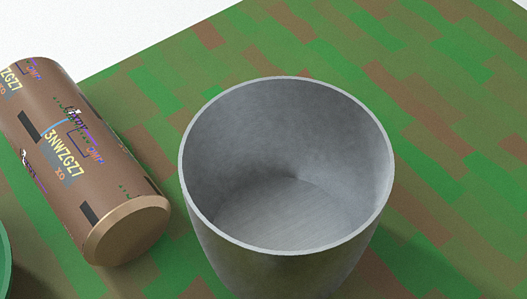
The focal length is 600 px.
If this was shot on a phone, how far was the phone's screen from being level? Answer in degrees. Approximately 35 degrees
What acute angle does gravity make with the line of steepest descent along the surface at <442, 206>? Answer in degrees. Approximately 90 degrees
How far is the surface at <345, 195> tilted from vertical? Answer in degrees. Approximately 8 degrees
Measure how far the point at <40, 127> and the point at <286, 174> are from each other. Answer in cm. Approximately 14.6 cm
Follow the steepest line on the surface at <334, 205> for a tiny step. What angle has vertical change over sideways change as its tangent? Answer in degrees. Approximately 0 degrees
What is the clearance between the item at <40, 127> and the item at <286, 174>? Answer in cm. Approximately 1.6 cm
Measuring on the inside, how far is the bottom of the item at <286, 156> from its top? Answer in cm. Approximately 8.2 cm
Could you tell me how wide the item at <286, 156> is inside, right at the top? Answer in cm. Approximately 9.7 cm
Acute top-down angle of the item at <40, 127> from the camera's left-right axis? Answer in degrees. Approximately 52 degrees
